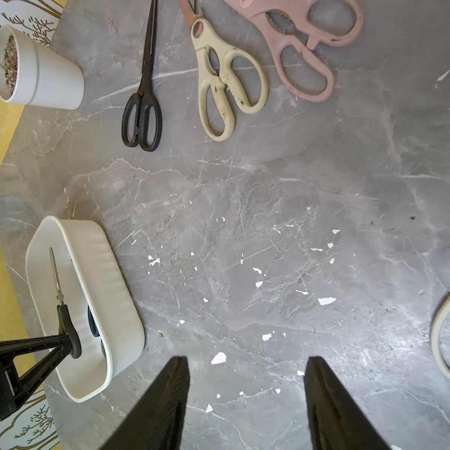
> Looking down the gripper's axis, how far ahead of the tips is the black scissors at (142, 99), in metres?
0.304 metres more.
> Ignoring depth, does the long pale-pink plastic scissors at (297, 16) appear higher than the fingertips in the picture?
Yes.
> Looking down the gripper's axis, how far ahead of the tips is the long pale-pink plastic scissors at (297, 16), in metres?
0.218 metres more.
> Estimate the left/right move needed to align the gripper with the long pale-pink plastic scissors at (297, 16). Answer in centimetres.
About 5.0 centimetres to the right.
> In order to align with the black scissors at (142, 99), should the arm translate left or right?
Left!
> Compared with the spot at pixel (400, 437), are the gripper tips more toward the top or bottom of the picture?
The gripper tips are closer to the top edge than the spot at pixel (400, 437).
